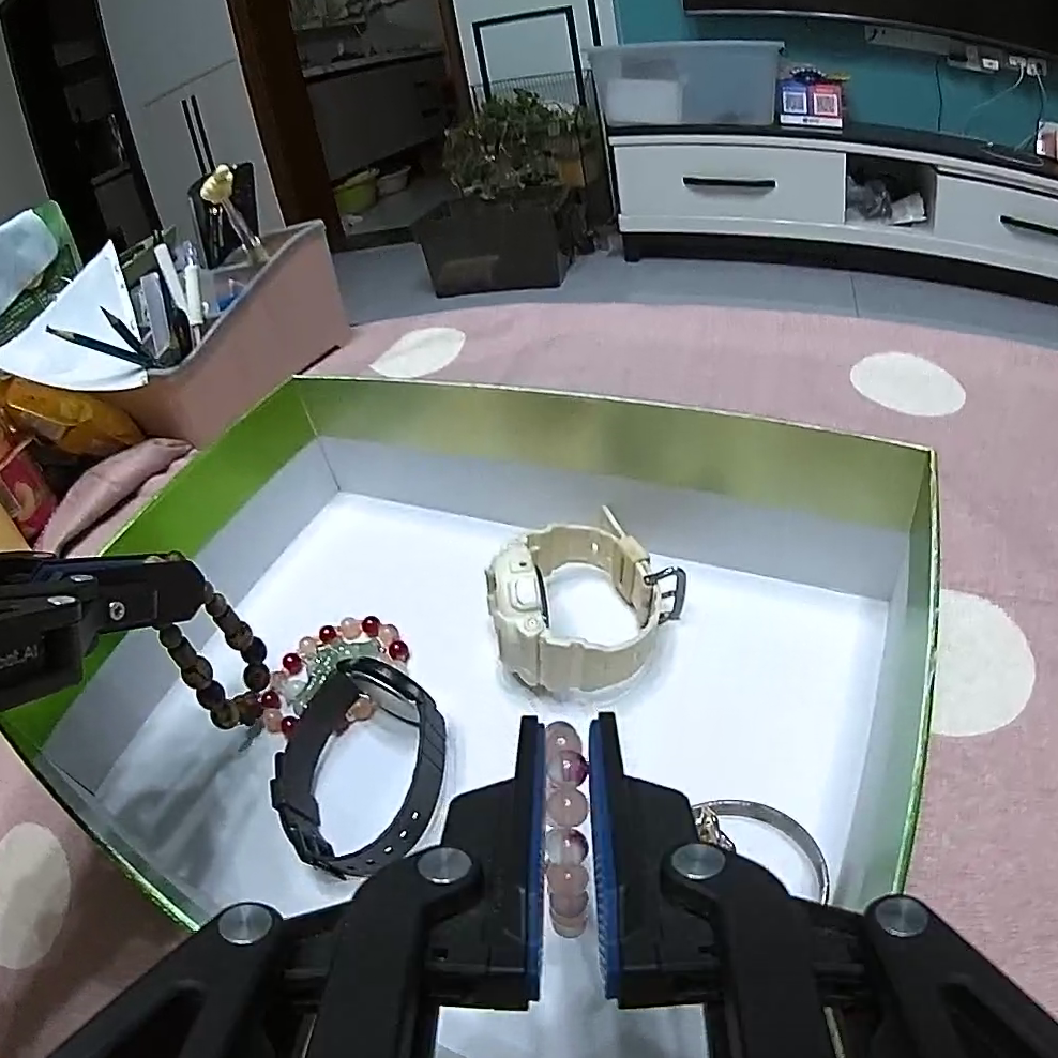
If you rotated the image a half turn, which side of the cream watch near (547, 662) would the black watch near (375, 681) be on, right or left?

Right

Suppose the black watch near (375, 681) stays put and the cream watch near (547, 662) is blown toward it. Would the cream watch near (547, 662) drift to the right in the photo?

No

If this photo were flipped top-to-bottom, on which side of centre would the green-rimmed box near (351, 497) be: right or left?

Left

